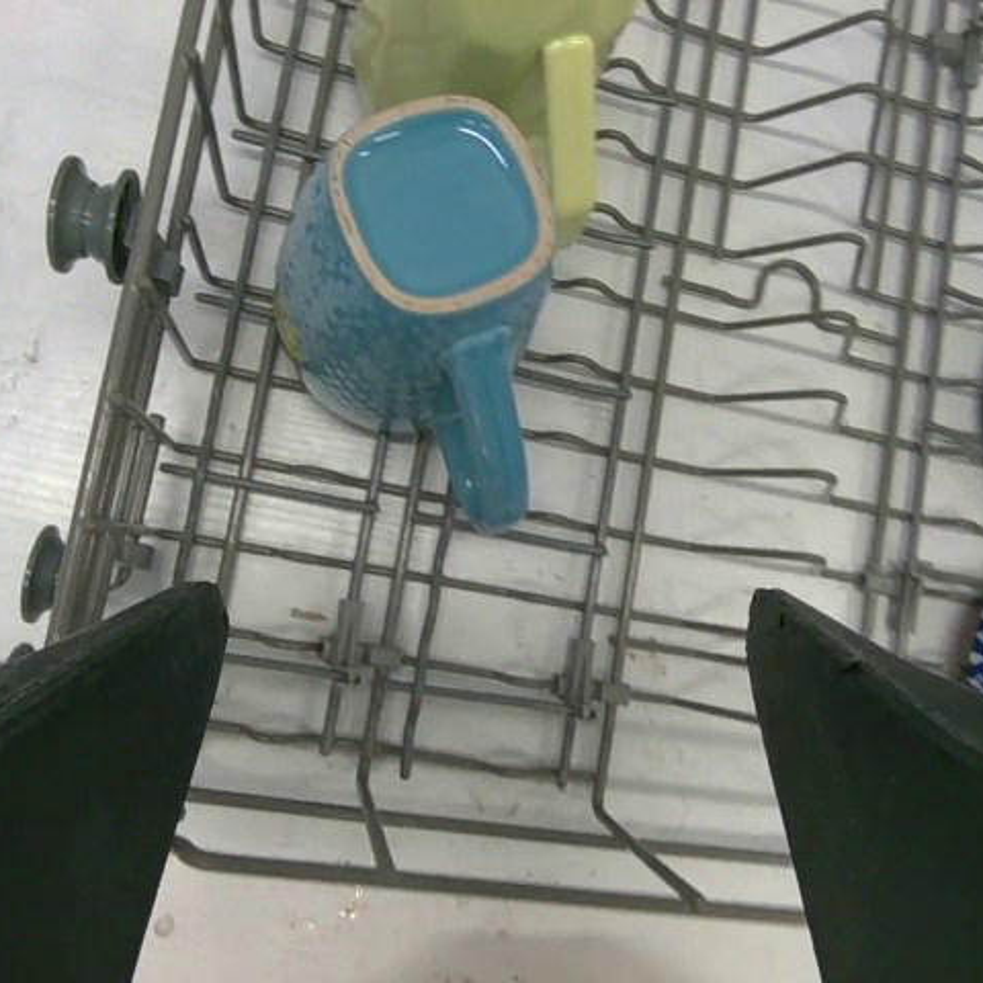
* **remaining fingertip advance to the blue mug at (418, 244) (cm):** 9.4
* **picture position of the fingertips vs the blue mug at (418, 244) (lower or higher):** lower
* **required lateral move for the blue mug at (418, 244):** left
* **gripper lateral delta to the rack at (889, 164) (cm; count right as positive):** 15.8
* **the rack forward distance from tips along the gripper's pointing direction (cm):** 25.9
